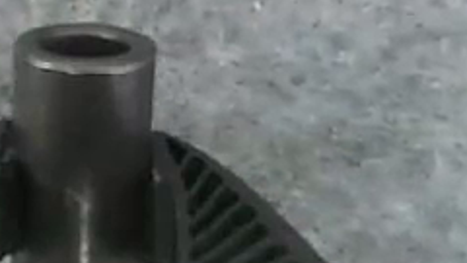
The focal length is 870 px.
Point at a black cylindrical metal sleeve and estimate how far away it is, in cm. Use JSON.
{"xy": [82, 98], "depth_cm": 11.4}
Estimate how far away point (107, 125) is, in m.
0.12
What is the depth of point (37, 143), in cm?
11.7
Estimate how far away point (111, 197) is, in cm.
11.8
